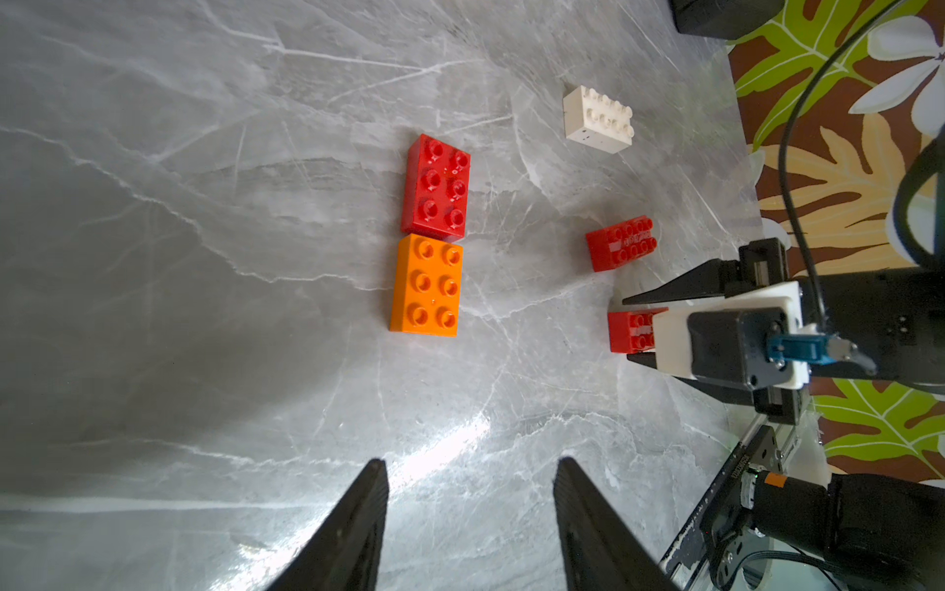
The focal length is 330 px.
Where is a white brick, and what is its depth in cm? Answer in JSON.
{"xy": [598, 126], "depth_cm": 26.8}
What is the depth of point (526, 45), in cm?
25.8
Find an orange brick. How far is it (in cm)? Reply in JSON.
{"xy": [428, 279], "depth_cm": 17.1}
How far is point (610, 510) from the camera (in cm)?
7.4
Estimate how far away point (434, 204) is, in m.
0.176
